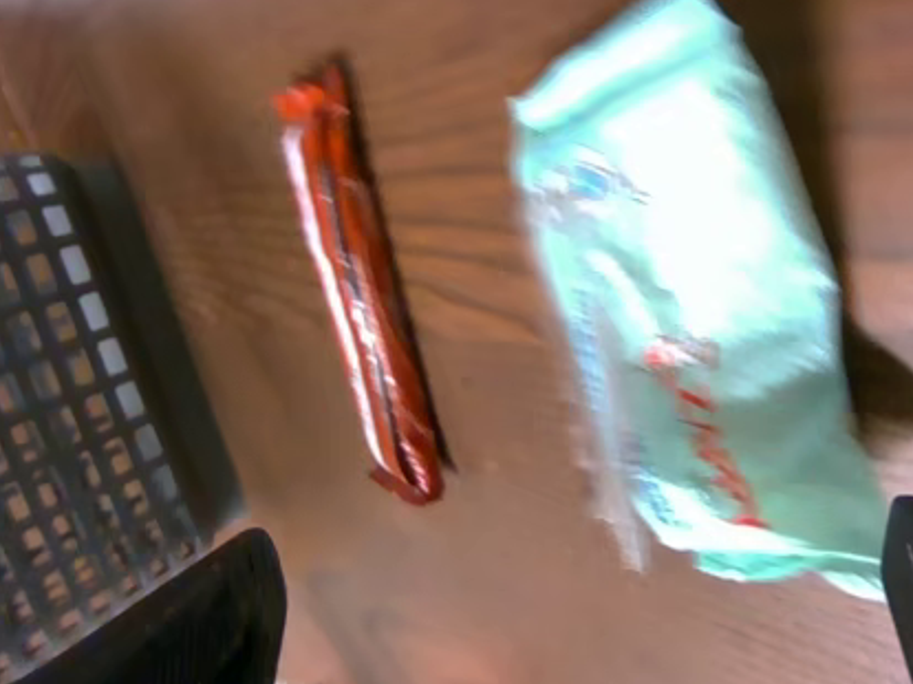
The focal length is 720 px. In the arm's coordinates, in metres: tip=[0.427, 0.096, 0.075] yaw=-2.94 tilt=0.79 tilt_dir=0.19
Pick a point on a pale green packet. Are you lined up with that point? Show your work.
Pale green packet: at (680, 248)
Spot straight below the gripper: (813, 393)
Error right in the image ~ -0.029 m
Error up in the image ~ 0.024 m
Image right, in the arm's axes = (cos(yaw), sin(yaw)) = (cos(-2.94), sin(-2.94)) = (-0.980, -0.200)
Image up, in the arm's axes = (-sin(yaw), cos(yaw)) = (0.200, -0.980)
Move = error right * image right + error up * image up = -0.029 * (-0.980, -0.200) + 0.024 * (0.200, -0.980) = (0.033, -0.018) m
New position = tip + move = (0.427, 0.096) + (0.033, -0.018) = (0.460, 0.078) m
Length of the move = sqrt(0.033**2 + (-0.018)**2) = 0.038 m
Lined up (within 0.02 m)? 0.038 >= 0.02, so no
